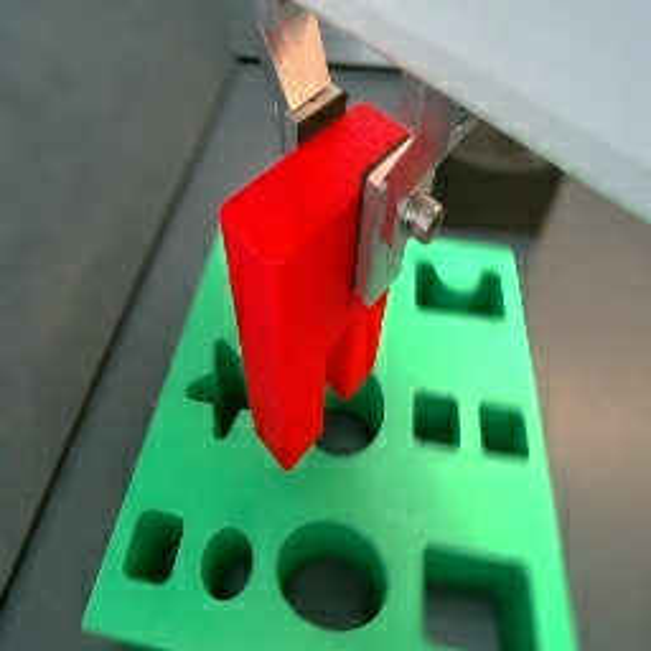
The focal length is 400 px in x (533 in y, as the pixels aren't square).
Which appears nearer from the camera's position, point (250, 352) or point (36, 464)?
point (250, 352)

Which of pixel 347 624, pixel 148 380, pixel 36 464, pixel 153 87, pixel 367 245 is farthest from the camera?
pixel 153 87

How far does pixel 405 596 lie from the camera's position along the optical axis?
0.633ft

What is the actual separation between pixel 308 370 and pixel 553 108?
9.9cm

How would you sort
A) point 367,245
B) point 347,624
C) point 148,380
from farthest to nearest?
point 148,380, point 347,624, point 367,245

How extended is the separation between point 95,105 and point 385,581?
0.396 metres

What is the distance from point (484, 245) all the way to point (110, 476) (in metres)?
0.350

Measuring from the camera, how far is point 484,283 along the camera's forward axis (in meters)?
0.302

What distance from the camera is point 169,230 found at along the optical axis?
395mm

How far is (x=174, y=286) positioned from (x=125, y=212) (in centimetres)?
7.5

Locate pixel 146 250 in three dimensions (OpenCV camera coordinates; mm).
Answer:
(-163, -56, 378)

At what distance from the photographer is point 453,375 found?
252mm

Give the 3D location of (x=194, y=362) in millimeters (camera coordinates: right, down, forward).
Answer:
(-81, 17, 260)

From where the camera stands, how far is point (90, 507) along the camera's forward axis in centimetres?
26.5

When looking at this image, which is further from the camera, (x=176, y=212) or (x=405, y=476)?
(x=176, y=212)

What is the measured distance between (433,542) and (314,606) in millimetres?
79

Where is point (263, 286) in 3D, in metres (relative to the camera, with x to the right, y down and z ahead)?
(-0.015, -0.009, 0.112)

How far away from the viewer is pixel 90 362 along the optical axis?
0.310 meters

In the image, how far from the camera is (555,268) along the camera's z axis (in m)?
0.363

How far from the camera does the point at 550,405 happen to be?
29.7cm

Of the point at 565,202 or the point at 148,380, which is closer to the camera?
the point at 148,380

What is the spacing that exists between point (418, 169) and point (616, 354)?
30.0cm

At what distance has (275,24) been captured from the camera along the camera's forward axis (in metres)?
0.116
